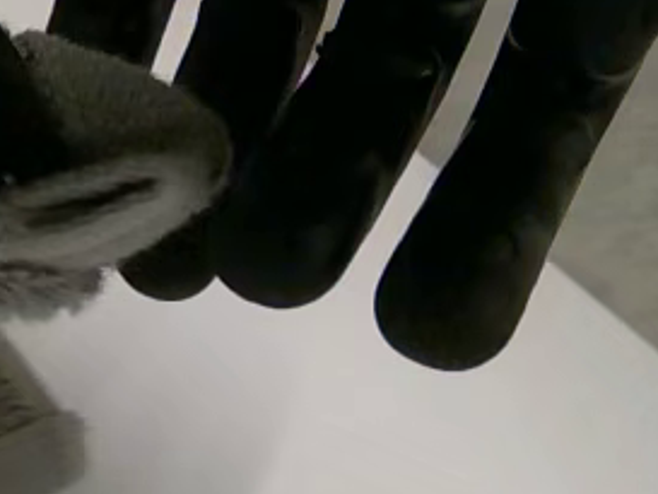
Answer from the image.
please estimate depth for point (413,456)
Answer in a sentence.
Answer:
Point (413,456) has a depth from the camera of 34.9 cm.
Is the camera more than 9 cm away from point (22,492)? Answer yes or no.
Answer:
yes
Measured from the camera, is point (557,442) farther than point (230,336)? Answer yes or no.
Answer:
yes
When you look at this photo, can you tell me which of the two, point (574,393) or point (254,350), is positioned farther away from the camera that took it? Answer in a sentence.
Answer:
Comparing how far point (574,393) and point (254,350) are from the camera, the farther is point (574,393).
Tell me the distance between point (22,492) and point (157,487). Answer in a sentence.
Answer:
The vector from point (22,492) to point (157,487) has a length of 4.3 cm.
